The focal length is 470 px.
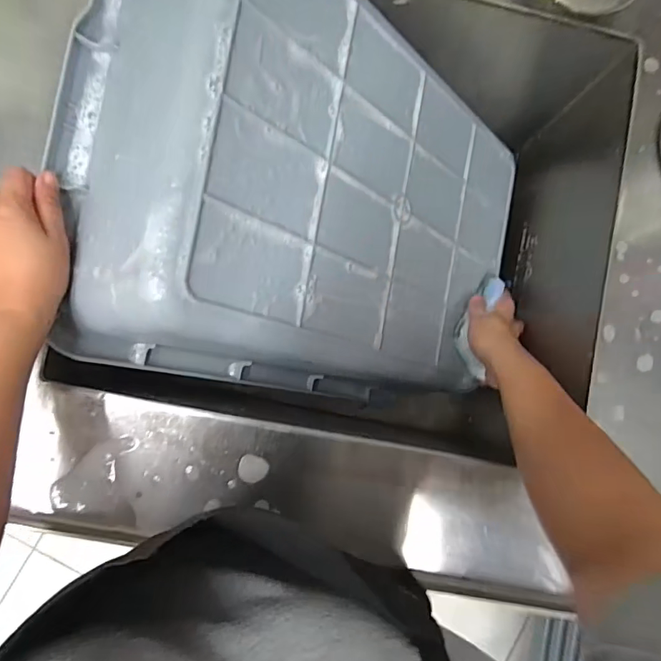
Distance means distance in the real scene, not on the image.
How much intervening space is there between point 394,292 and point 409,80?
0.199 metres

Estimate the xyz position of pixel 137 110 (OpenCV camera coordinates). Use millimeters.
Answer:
(-144, -163, 358)

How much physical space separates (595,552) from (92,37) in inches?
20.90

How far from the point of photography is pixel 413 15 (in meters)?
0.529

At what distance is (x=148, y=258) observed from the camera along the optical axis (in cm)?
29.8

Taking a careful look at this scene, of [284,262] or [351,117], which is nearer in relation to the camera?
[284,262]

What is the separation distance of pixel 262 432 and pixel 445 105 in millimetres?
382

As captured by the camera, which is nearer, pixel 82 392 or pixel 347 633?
pixel 347 633

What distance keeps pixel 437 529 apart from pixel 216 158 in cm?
54.9

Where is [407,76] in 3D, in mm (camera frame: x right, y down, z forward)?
(72, -236, 458)

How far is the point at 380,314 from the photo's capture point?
447 millimetres

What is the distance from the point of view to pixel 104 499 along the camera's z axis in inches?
14.61

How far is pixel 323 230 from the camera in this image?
1.282ft

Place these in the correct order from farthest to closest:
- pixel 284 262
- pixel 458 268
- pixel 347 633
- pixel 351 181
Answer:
pixel 458 268 > pixel 351 181 > pixel 284 262 > pixel 347 633

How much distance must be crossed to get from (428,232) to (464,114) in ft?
0.490

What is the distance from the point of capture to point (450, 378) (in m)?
0.542

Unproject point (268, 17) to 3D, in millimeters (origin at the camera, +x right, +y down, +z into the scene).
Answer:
(-44, -219, 344)

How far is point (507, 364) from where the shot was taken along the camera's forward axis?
0.434m

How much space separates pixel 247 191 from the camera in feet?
1.107

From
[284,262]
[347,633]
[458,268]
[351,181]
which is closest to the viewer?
[347,633]

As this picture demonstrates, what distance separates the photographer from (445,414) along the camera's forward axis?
665mm

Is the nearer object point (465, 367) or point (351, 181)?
point (351, 181)

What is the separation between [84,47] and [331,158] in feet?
0.714
